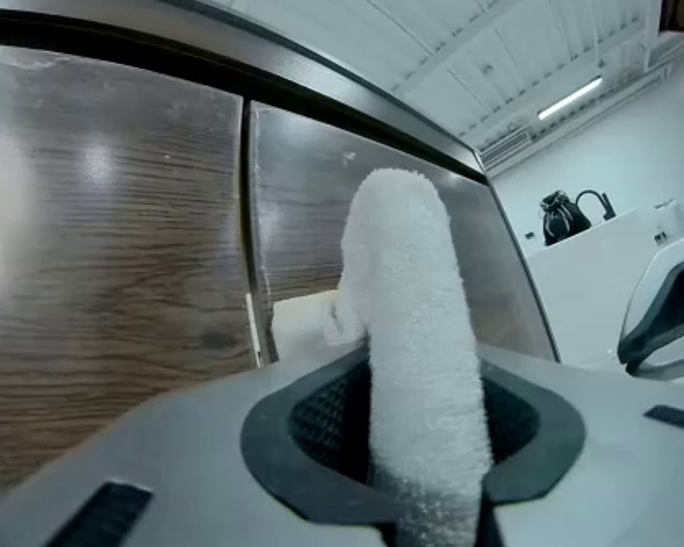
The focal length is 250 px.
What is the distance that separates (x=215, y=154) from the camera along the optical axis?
4.97 inches

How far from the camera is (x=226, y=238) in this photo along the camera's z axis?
0.401 feet

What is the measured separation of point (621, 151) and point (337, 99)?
5.58m

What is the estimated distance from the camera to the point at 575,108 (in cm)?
257.7

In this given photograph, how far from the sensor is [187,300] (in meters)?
0.11

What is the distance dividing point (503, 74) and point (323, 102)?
394.6 cm

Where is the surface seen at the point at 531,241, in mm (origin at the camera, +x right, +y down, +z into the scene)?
(3859, -536, 4115)

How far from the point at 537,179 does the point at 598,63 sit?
254.5 cm

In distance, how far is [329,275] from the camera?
5.85 inches

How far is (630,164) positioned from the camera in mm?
2155

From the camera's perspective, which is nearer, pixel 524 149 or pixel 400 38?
pixel 400 38

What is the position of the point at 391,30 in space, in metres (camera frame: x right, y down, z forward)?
(0.366, -2.482, 1.771)

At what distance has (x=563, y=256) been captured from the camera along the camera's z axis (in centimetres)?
88.1

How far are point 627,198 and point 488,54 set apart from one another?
360.9 centimetres

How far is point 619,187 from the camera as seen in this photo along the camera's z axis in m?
2.44

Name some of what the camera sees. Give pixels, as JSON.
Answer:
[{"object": "cloth", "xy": [414, 362]}]

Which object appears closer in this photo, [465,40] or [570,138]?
[465,40]

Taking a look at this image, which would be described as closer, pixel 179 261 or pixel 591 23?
pixel 179 261
